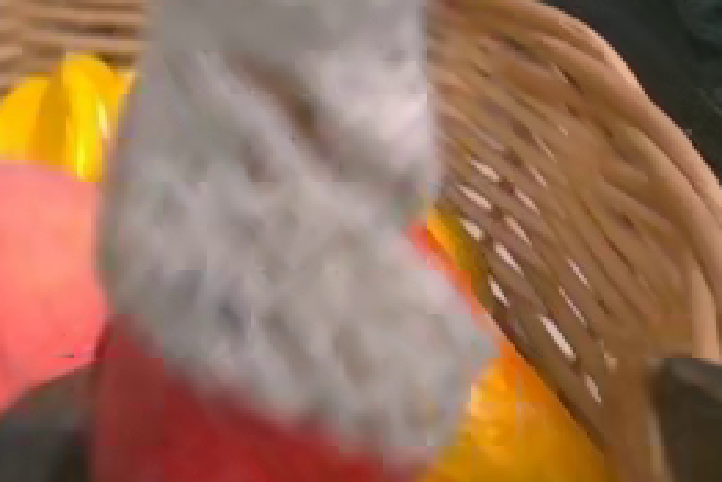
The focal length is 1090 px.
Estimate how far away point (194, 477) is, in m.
0.061
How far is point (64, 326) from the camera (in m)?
0.148
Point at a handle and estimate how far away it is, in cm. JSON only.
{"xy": [257, 290], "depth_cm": 5.8}
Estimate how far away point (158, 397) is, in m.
0.060
